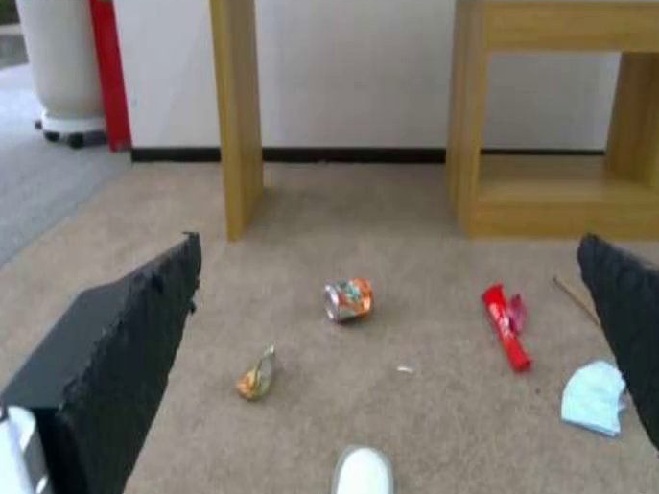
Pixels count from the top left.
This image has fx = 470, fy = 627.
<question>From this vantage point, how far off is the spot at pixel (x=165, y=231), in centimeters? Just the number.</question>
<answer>137.3</answer>
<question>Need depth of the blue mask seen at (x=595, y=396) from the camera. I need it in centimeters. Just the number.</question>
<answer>73.4</answer>
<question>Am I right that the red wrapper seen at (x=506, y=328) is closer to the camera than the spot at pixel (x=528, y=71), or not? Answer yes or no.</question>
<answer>yes</answer>
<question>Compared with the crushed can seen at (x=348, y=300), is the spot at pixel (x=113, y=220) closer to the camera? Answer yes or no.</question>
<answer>no</answer>
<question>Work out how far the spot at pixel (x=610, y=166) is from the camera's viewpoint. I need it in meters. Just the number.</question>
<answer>1.476</answer>
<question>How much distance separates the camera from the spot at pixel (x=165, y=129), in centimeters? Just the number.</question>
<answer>187.1</answer>
